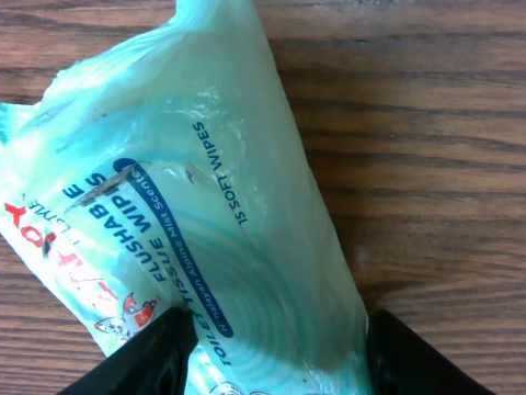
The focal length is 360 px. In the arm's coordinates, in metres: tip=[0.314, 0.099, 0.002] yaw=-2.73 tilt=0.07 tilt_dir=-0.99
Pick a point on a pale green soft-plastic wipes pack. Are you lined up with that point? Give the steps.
Pale green soft-plastic wipes pack: pixel (137, 179)
Going straight down, the gripper lands at: (281, 326)
Error right in the image ≈ -0.031 m
Error up in the image ≈ 0.042 m
Image right, in the arm's axes = (cos(yaw), sin(yaw)) = (cos(-2.73), sin(-2.73)) = (-0.916, -0.400)
Image up, in the arm's axes = (-sin(yaw), cos(yaw)) = (0.400, -0.916)
Move = error right * image right + error up * image up = -0.031 * (-0.916, -0.400) + 0.042 * (0.400, -0.916) = (0.045, -0.026) m
New position = tip + move = (0.314, 0.099) + (0.045, -0.026) = (0.359, 0.073) m
Distance to move = sqrt(0.045^2 + (-0.026)^2) = 0.052 m
Lined up (within 0.02 m)? 0.052 >= 0.02, so no
